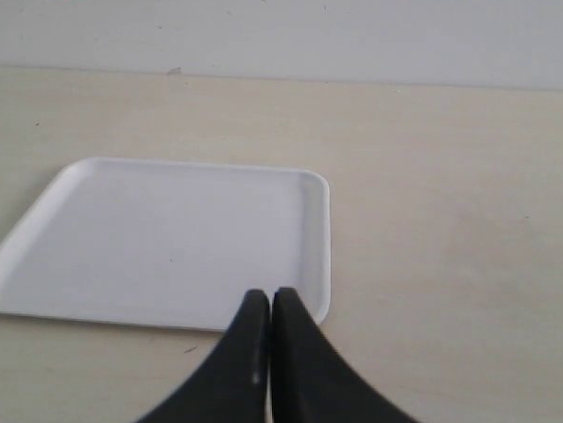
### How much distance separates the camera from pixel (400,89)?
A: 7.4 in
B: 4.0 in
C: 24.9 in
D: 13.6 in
C

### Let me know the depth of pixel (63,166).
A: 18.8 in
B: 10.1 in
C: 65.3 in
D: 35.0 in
A

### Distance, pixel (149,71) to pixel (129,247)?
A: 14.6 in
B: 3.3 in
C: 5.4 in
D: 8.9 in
A

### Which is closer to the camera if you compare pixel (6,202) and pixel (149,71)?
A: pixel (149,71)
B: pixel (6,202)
B

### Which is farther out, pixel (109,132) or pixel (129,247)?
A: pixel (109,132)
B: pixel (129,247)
A

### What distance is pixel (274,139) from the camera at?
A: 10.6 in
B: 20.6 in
B

